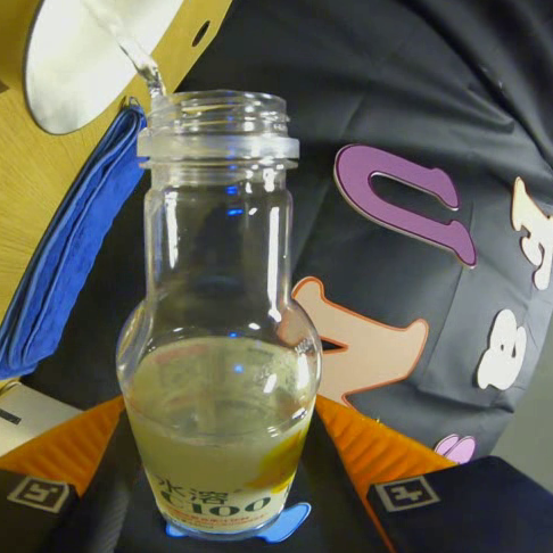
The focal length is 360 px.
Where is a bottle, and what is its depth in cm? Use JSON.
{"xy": [217, 337], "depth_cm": 8.9}
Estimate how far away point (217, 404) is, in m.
0.09
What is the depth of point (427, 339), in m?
0.65
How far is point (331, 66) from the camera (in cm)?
68.2
